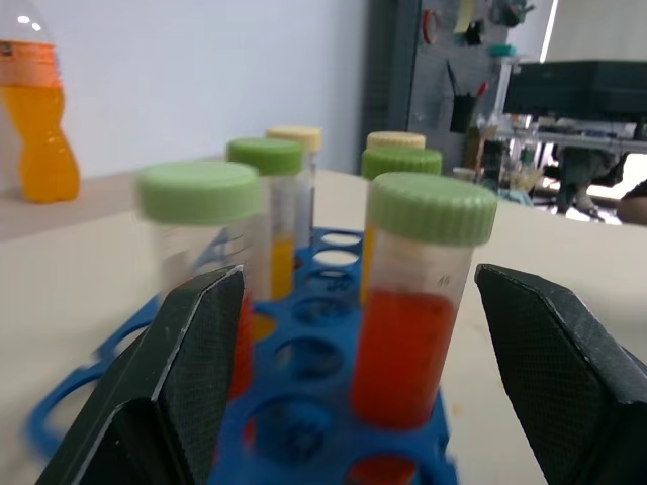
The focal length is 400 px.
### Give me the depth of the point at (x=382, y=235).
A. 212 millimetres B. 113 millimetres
B.

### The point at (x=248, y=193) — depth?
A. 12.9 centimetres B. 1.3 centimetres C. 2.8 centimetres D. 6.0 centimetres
A.

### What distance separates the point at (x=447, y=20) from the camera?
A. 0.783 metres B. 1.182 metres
B.

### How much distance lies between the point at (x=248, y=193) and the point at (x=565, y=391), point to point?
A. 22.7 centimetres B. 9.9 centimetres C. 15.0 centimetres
B.

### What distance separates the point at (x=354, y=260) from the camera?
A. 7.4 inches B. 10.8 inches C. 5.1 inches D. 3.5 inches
B.

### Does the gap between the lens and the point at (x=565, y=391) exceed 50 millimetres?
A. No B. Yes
B.

